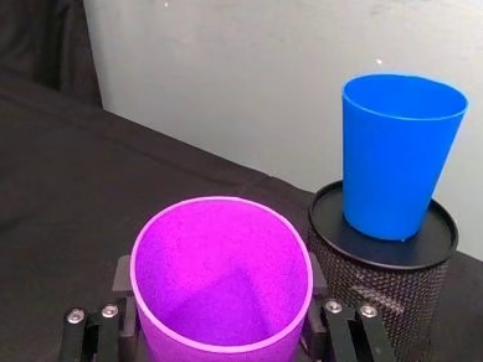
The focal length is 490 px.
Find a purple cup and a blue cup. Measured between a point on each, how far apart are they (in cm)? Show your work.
Purple cup: pixel (220, 265), depth ≈ 16.5 cm
Blue cup: pixel (401, 120), depth ≈ 23.9 cm
Offset across the image ≈ 10.6 cm
Depth offset = 23.9 - 16.5 = 7.4 cm
Distance = √(offset across the image² + depth offset²) = √(10.6² + 7.4²) = 12.9 cm
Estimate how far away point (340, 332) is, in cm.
13.1
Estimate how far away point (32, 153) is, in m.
0.570
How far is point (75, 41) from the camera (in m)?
1.017
